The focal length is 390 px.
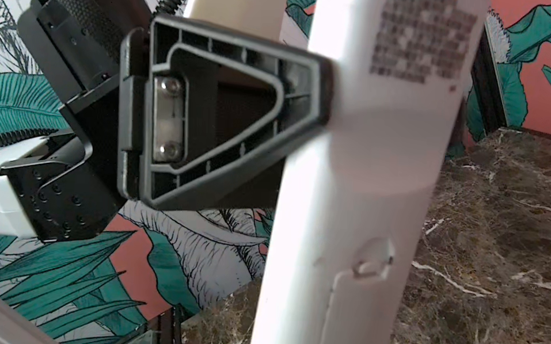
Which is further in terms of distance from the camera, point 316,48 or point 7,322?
point 7,322

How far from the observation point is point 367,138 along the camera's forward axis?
0.331 feet

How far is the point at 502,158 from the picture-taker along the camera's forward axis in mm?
693

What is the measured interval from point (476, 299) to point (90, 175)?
465 mm

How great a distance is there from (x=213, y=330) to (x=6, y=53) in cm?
52.4

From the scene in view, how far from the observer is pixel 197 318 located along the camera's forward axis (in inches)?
27.53

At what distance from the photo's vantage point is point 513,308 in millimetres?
457

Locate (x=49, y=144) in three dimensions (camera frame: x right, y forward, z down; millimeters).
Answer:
(-153, 255, -17)

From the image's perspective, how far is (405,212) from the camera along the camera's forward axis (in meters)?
0.112

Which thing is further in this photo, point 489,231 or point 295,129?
point 489,231

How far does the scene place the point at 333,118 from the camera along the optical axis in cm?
9.7

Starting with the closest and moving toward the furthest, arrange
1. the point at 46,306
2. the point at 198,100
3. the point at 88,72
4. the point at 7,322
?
the point at 198,100
the point at 88,72
the point at 7,322
the point at 46,306

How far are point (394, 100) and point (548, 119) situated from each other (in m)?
0.753

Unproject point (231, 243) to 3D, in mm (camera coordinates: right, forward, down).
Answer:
(-89, 756, 132)

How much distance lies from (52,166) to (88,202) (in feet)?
0.096

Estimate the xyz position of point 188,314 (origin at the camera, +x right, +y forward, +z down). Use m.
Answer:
(-0.176, 0.761, 0.268)

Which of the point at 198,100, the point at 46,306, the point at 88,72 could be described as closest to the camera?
the point at 198,100

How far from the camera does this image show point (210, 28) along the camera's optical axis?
0.117 meters

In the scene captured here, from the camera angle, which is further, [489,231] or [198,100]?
[489,231]

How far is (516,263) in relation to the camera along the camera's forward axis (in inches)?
19.88

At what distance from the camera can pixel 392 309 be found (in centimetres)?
12.0

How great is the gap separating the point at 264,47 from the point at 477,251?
1.777 ft

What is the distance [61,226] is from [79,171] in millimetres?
46
